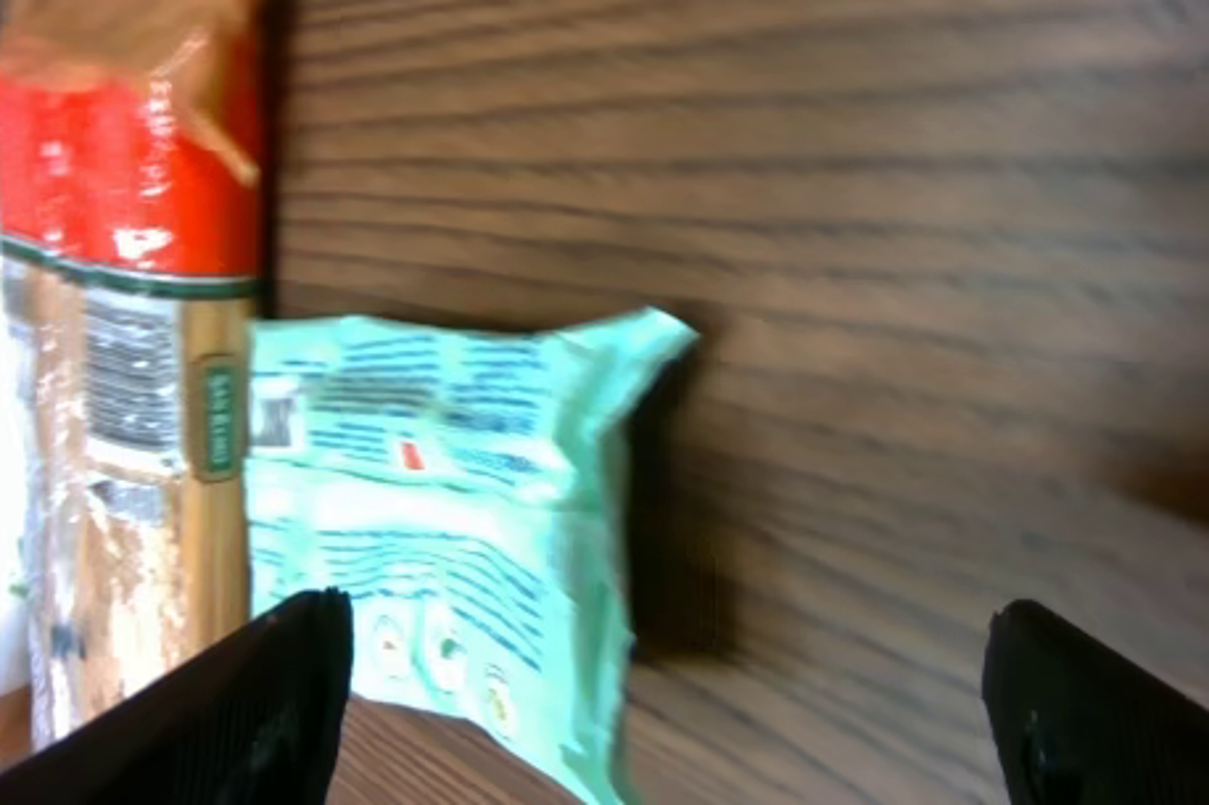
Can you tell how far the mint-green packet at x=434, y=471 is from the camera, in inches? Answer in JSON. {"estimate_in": 5.9}
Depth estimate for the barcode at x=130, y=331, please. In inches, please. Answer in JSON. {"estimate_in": 7.7}
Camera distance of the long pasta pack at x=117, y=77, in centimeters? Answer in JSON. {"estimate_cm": 18.5}
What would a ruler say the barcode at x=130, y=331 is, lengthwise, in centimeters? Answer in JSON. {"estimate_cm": 3.3}
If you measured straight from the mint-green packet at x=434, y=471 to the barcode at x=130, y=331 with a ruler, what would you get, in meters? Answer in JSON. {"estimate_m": 0.096}
